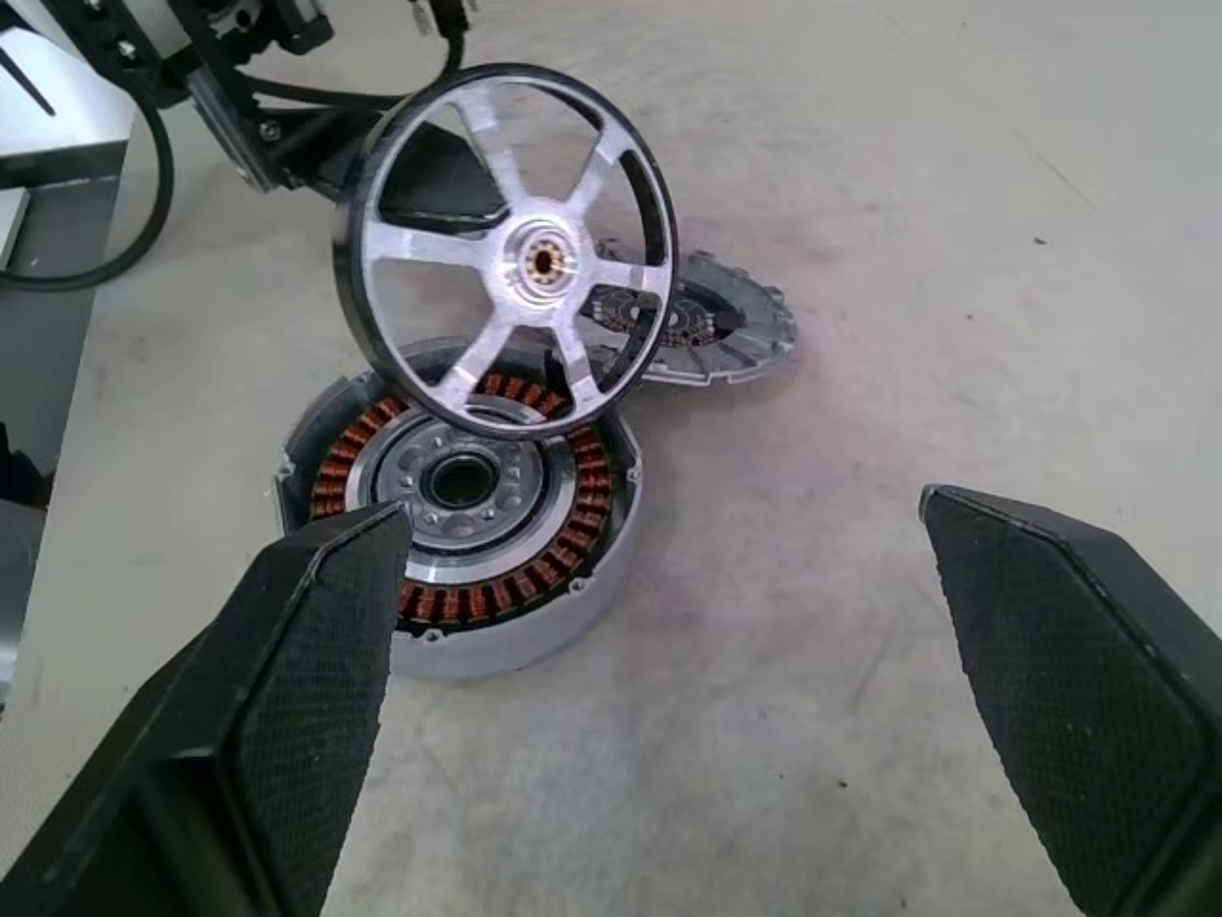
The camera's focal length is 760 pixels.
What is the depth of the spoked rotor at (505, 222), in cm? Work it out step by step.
Actual size ≈ 8.1 cm
Edge pixels: (505, 65), (505, 438)
Size in the image = 438 - 65 = 373 px
Distance = focal length × actual size / size in the image = 760 × 8.1 / 373 = 16.5 cm
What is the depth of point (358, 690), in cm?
7.9
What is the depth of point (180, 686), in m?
0.06
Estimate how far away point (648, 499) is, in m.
0.21
